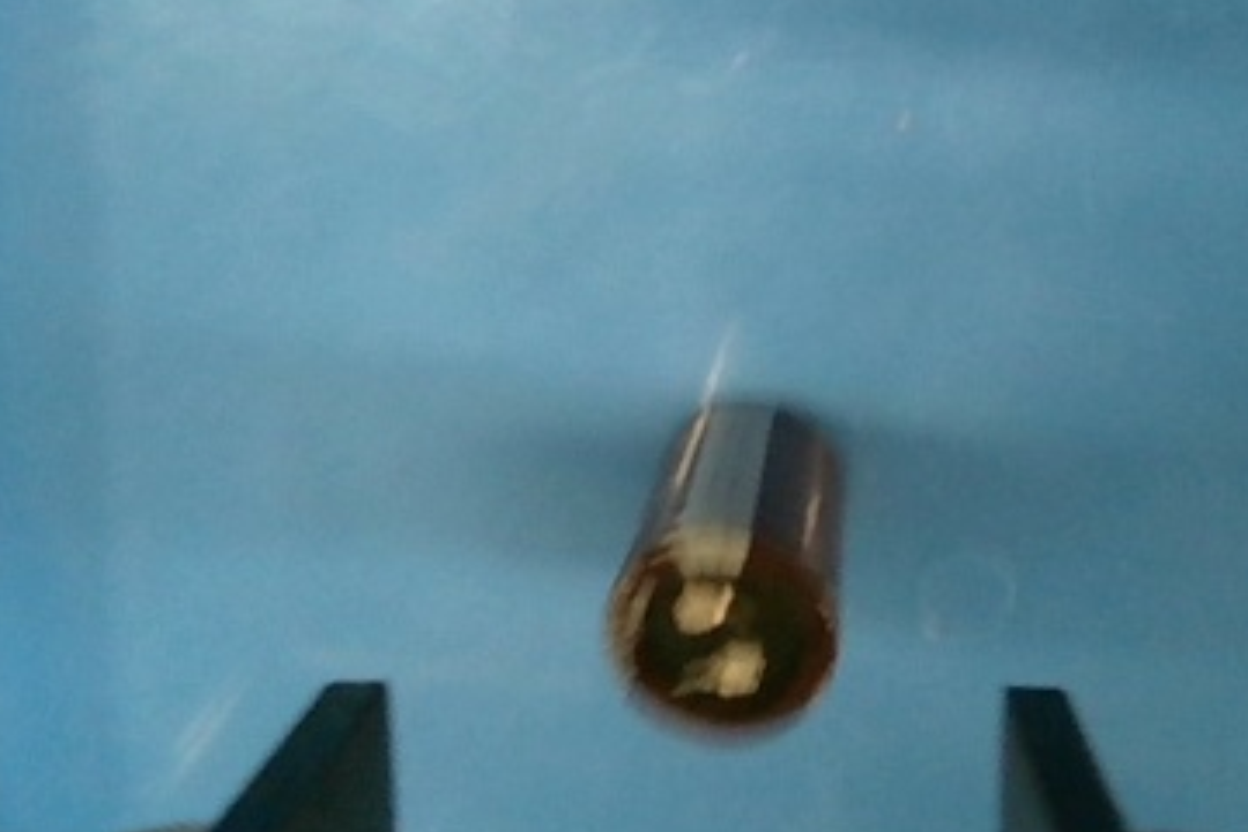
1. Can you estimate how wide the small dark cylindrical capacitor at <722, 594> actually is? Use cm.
Maybe 2.6 cm.
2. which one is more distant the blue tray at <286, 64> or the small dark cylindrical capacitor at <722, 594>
The blue tray is farther.
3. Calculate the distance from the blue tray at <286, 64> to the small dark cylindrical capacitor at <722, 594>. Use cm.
Looks like 10.5 cm.
